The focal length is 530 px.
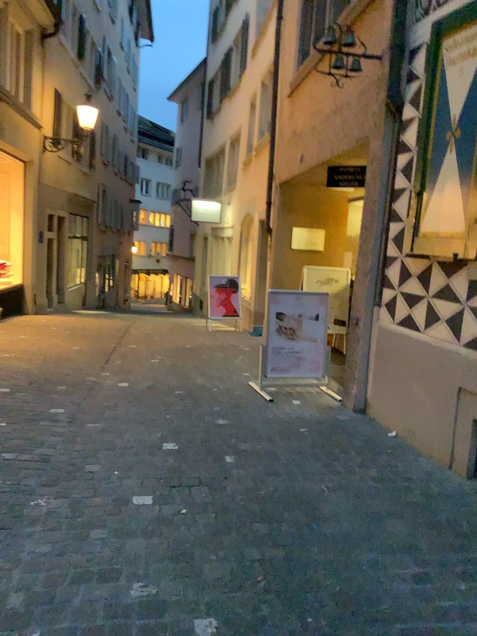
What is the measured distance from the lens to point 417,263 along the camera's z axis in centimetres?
388

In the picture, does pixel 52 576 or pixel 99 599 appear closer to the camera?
pixel 99 599

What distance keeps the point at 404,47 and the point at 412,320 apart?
2156 mm

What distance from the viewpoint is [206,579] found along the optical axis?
2.12 metres

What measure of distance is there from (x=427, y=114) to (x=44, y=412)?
11.9ft

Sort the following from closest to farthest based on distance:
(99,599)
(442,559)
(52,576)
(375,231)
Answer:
1. (99,599)
2. (52,576)
3. (442,559)
4. (375,231)

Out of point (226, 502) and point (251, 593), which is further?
point (226, 502)

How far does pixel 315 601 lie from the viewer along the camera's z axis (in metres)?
2.04

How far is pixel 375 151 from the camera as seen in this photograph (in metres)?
4.43

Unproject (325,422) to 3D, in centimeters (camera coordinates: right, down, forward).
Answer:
(72, 92, 434)

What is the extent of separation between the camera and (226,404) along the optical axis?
4.72 metres

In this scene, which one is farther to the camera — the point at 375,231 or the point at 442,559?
the point at 375,231

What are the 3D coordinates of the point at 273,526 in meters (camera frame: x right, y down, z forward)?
(0.17, 1.04, 2.55)

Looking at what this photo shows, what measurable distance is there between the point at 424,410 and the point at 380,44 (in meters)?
3.07

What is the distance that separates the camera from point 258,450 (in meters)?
3.62

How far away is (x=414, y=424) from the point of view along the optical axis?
150 inches

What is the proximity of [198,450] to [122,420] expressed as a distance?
0.83 meters

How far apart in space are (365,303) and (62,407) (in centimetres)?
269

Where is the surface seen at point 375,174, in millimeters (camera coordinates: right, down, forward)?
(1154, -1150, 4418)

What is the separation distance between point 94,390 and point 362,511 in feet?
9.49

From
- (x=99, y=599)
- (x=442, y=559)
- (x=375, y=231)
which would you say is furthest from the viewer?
(x=375, y=231)

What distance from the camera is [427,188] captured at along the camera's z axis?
3754 millimetres

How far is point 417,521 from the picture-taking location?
2688 millimetres
